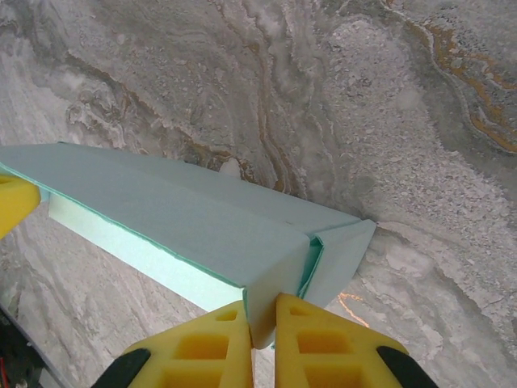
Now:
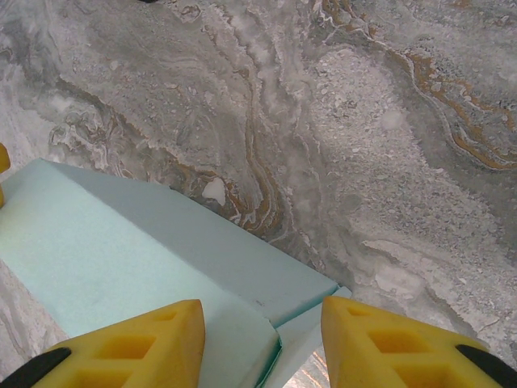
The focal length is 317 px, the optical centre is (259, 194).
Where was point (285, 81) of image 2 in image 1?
[297, 56]
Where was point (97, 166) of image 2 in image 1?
[115, 145]
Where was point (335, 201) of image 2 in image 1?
[348, 183]
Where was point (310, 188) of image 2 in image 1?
[324, 170]
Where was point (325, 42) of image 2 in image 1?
[338, 12]
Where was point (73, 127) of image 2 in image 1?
[87, 105]
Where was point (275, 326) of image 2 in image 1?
moved
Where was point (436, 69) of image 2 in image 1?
[458, 42]
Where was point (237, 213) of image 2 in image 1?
hidden
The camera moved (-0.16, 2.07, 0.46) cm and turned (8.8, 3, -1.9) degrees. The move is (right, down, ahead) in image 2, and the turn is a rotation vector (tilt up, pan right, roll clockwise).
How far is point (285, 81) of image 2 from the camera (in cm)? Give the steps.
Match in image 1: (297, 56)
Lens distortion: small
Without the rotation = (297, 56) rotated by (-8.8, -3, 1.9) degrees = (282, 112)
Parallax in y = 112 − 81 = 31 px
Pixels from centre = 112 − 194 = -82 px
Depth = (focal length × move down − pixels from centre × move ahead) / parallax = (317 × 2.07 − (-82) × 0.46) / 31 = (656.19 − (-37.72)) / 31 = 693.91 / 31 = 22.4 cm
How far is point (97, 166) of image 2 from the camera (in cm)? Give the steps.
Match in image 1: (115, 145)
Lens distortion: small
Without the rotation = (115, 145) rotated by (-8.8, -3, 1.9) degrees = (97, 188)
Parallax in y = 188 − 166 = 22 px
Pixels from centre = 188 − 194 = -6 px
Depth = (focal length × move down − pixels from centre × move ahead) / parallax = (317 × 2.07 − (-6) × 0.46) / 22 = (656.19 − (-2.76)) / 22 = 658.95 / 22 = 30.0 cm
